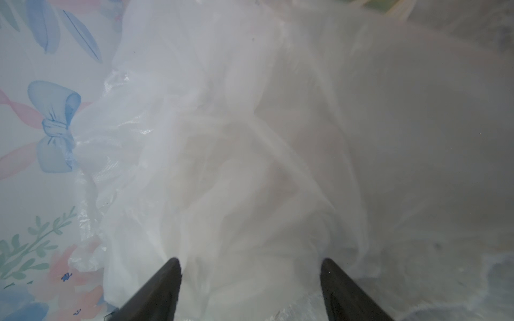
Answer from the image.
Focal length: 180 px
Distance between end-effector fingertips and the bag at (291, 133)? Estimated at 8.0 cm.
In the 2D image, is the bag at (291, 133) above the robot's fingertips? Yes.
